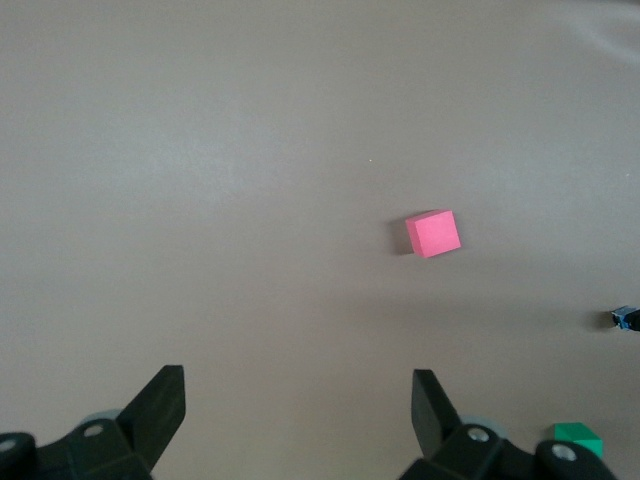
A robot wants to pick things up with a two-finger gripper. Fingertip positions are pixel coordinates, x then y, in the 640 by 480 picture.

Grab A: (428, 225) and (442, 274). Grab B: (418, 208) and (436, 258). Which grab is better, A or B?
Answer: B

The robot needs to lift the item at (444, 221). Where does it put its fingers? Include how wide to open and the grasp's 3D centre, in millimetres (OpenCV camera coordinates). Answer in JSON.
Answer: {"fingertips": [[425, 206], [438, 257]], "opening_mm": 84, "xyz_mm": [174, -19, 619]}

